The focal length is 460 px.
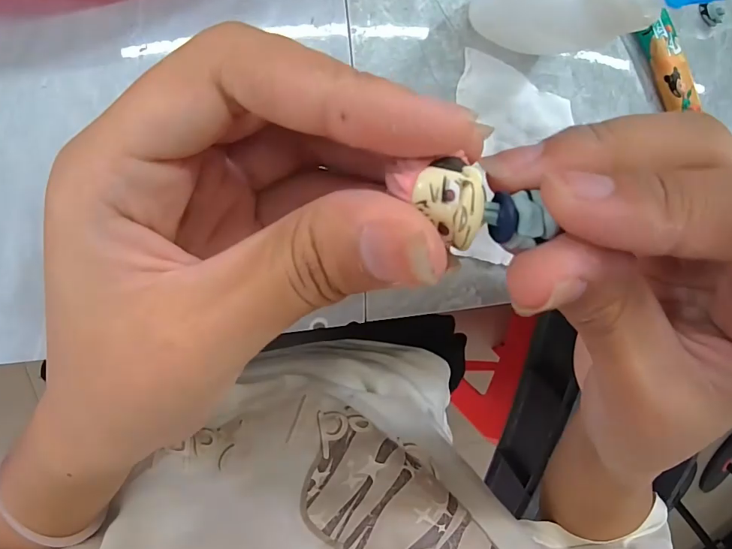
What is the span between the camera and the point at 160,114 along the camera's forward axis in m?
0.067

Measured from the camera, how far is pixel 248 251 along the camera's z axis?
3.28 inches

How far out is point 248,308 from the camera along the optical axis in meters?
0.078

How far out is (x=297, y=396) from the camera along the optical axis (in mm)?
243

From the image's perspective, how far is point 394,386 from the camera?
12.10 inches

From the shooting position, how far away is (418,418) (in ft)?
0.964
